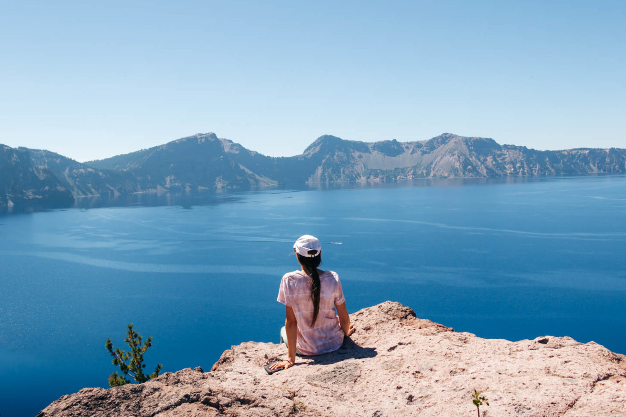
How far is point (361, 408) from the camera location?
431 centimetres

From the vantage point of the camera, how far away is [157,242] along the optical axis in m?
68.1

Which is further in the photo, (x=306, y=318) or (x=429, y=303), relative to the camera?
(x=429, y=303)

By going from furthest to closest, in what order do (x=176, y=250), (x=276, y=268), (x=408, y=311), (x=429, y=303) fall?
1. (x=176, y=250)
2. (x=276, y=268)
3. (x=429, y=303)
4. (x=408, y=311)

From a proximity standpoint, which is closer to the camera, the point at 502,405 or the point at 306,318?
the point at 502,405

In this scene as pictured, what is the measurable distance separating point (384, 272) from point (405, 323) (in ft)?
123

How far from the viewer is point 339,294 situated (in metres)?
5.69

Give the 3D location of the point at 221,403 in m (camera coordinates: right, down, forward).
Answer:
(-0.96, 2.06, 4.20)

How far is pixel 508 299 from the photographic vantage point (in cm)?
3488

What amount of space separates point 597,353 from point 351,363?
3017 millimetres

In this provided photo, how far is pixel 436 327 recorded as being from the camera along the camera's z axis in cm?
705

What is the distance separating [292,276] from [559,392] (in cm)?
318

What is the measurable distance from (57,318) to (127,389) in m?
36.1

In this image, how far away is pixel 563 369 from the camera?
4.32m

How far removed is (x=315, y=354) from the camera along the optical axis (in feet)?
19.5

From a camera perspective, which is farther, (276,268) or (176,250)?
(176,250)

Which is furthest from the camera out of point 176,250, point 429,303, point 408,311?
point 176,250

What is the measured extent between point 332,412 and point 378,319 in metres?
3.72

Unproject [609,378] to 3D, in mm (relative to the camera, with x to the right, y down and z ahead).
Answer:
(2997, 1722, 4058)

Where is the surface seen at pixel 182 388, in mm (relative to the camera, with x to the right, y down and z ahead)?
(-1443, 2007, 4405)

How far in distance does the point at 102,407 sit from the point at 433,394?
3468 mm

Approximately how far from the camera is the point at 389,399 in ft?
14.4

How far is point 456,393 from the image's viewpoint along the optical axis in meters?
4.19
